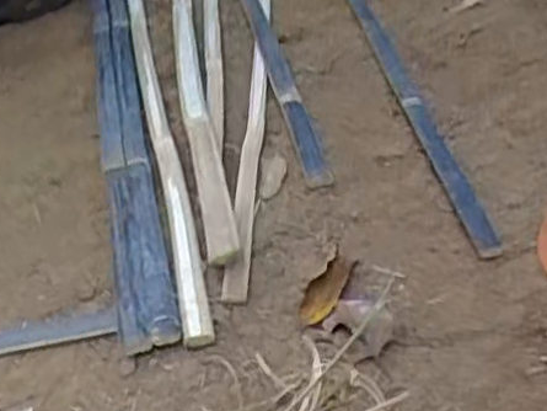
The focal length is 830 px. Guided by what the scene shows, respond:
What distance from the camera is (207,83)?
127.2 centimetres

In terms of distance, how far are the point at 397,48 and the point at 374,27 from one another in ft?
0.46

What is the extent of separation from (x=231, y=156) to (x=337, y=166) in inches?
5.26

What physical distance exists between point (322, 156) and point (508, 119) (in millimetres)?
233

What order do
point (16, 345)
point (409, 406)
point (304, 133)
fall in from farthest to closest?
1. point (304, 133)
2. point (16, 345)
3. point (409, 406)

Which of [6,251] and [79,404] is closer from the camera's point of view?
[79,404]

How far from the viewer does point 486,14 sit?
1.29 meters

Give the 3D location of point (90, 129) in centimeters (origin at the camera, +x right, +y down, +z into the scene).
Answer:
(-24.9, -10.3, 113.2)

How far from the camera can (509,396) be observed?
66.6 cm

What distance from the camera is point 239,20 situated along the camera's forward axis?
58.24 inches

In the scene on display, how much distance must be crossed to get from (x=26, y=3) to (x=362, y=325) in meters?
1.11

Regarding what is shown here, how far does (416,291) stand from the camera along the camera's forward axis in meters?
0.78

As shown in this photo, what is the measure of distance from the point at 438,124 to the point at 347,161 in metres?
0.13

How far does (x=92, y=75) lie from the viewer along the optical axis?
4.129 feet

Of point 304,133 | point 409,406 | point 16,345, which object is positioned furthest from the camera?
point 304,133

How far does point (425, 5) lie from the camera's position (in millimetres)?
1382

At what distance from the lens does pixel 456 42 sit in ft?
3.94

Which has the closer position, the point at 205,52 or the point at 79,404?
the point at 79,404

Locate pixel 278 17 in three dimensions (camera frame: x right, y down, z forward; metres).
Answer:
(0.009, -0.337, 1.491)

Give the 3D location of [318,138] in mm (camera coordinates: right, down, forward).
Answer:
(58, -86, 1062)

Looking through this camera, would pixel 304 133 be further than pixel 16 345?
Yes

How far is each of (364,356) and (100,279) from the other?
0.29m

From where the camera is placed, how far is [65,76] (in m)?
1.30
